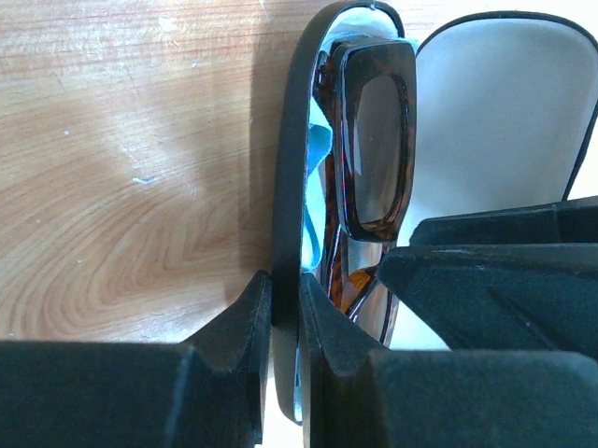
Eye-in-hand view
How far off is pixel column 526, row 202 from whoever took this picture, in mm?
Close to 146 millimetres.
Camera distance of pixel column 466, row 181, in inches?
6.0 inches.
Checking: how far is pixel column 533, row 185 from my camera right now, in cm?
Pixel column 533, row 185 sits about 14.3 centimetres away.
